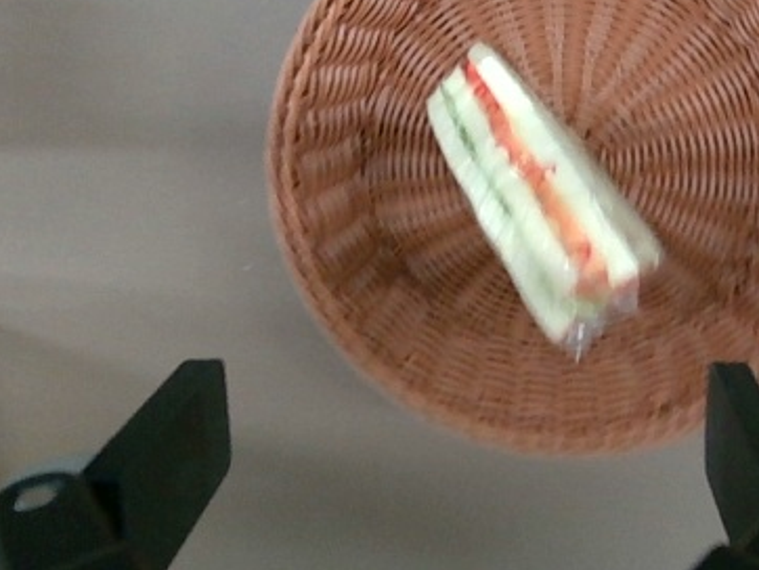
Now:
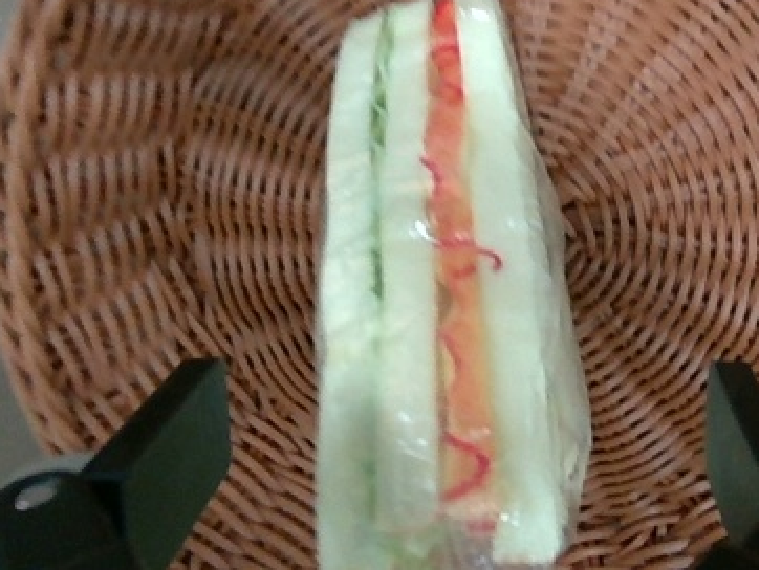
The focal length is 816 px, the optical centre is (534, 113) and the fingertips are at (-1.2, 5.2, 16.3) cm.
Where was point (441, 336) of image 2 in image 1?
[545, 212]
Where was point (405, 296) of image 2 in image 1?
[520, 204]
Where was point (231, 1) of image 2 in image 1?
[359, 123]
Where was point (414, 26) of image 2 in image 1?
[458, 85]
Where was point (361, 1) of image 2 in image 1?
[424, 87]
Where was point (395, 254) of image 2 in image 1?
[506, 190]
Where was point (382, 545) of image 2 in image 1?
[564, 306]
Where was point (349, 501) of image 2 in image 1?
[540, 298]
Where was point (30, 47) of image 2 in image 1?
[284, 195]
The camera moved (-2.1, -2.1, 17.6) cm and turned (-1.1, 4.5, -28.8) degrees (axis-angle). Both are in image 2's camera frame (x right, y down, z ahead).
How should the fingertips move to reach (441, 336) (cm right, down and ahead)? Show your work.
Match in image 1: (545, 212)
Lens distortion: small
Corrected for the turn = (545, 212) rotated by (1.1, -4.5, 28.8) degrees = (438, 174)
Shift in y = 174 - 336 = -162 px
Pixels from centre = 174 - 113 = 61 px
Depth = (focal length * move down - pixels from centre * move ahead) / shift = (816 * (-2.1) - 61 * 17.6) / (-162) = (-1713.6 - 1073.6) / (-162) = -2787.2 / (-162) = 17.2 cm
Right of the camera = (x - centre x) * depth / focal length = (441 - 534) * 17.2 / 816 = -2.0 cm
Down from the camera = (y - centre y) * depth / focal length = (336 - 113) * 17.2 / 816 = 4.7 cm
Offset = (right, down, depth) - fingertips = (-2.0, 4.7, 17.2) - (-1.2, 5.2, 16.3) = (-0.8, -0.5, 0.9) cm
Between the fingers? maybe
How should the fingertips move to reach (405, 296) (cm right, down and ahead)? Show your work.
Match in image 1: (520, 204)
Lens distortion: small
Corrected for the turn = (520, 204) rotated by (1.1, -4.5, 28.8) degrees = (420, 155)
Shift in y = 155 - 296 = -141 px
Pixels from centre = 155 - 113 = 42 px
Depth = (focal length * move down - pixels from centre * move ahead) / shift = (816 * (-2.1) - 42 * 17.6) / (-141) = (-1713.6 - 739.2) / (-141) = -2452.8 / (-141) = 17.4 cm
Right of the camera = (x - centre x) * depth / focal length = (405 - 534) * 17.4 / 816 = -2.8 cm
Down from the camera = (y - centre y) * depth / focal length = (296 - 113) * 17.4 / 816 = 3.9 cm
Offset = (right, down, depth) - fingertips = (-2.8, 3.9, 17.4) - (-1.2, 5.2, 16.3) = (-1.6, -1.3, 1.1) cm
Between the fingers? maybe
